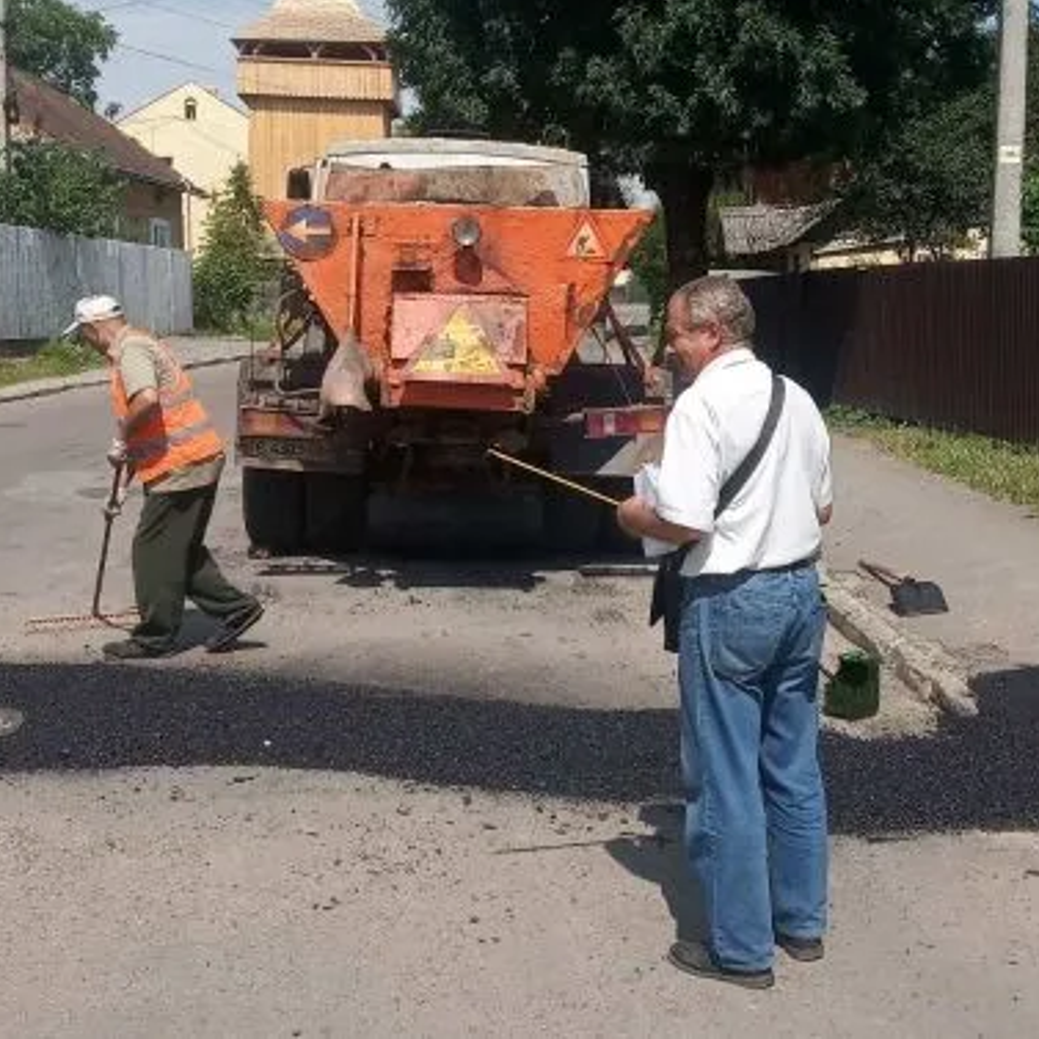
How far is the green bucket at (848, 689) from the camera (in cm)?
691.4
